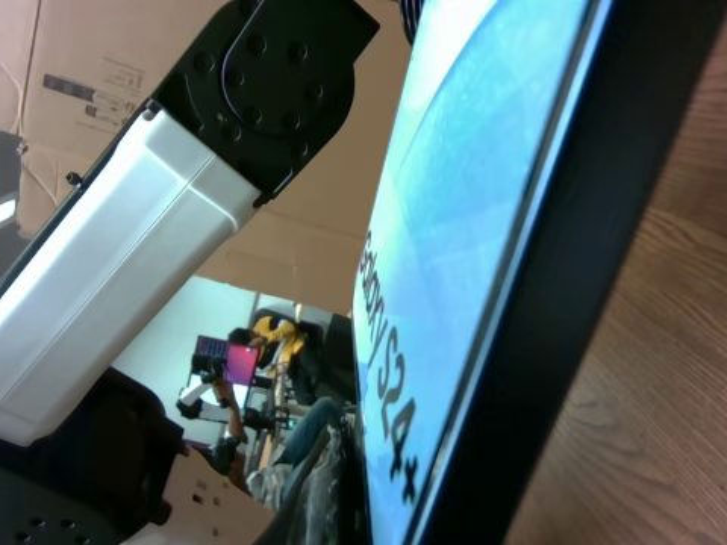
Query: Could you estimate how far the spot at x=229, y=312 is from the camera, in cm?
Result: 369.2cm
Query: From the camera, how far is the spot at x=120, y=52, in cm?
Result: 72.4cm
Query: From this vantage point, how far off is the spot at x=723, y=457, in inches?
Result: 11.3in
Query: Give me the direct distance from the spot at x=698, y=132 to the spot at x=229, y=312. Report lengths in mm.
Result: 3576mm
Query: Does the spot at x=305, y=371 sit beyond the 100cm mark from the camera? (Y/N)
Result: Y
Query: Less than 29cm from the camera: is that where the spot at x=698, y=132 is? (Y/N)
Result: N
